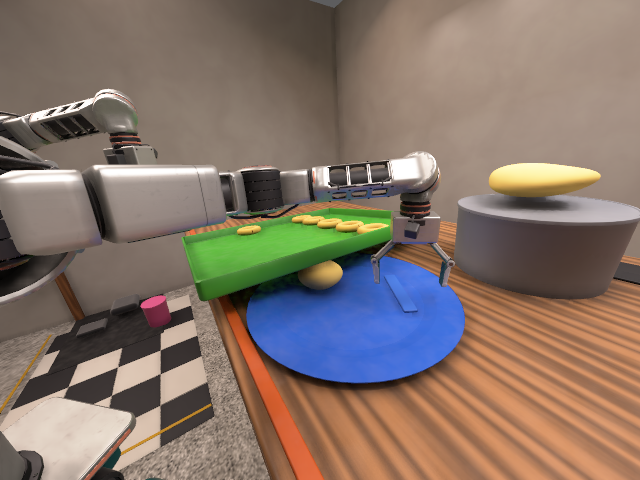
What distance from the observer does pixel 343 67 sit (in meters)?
2.51

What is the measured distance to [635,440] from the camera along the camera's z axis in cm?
30.2

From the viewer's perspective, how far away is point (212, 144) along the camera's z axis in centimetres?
213.2

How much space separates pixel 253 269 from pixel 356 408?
0.34 meters

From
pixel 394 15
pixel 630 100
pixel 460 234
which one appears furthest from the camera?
pixel 394 15

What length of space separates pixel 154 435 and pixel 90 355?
0.90 meters

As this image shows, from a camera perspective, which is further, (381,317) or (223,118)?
(223,118)

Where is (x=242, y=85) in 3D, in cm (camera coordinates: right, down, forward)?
(-70.9, -141.4, 214.6)

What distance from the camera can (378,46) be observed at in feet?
6.89

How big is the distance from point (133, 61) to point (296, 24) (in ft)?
4.86

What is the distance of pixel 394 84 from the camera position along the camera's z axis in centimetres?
205.7

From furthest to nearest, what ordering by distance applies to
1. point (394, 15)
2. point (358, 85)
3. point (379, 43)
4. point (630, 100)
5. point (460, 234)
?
point (358, 85) → point (379, 43) → point (394, 15) → point (630, 100) → point (460, 234)

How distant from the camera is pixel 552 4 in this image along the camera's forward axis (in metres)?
1.21

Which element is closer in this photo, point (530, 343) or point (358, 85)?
point (530, 343)

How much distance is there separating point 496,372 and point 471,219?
413mm

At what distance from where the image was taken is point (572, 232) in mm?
519

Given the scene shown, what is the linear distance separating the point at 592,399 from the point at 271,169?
641 mm

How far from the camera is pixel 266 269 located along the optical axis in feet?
1.87

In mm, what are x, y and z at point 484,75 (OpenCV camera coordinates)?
(1061, -1061, 1511)

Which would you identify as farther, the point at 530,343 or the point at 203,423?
the point at 203,423

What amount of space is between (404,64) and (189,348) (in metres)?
2.69

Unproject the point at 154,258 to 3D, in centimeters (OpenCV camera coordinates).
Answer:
(-148.8, 16.6, 210.7)

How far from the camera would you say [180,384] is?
127.5 cm
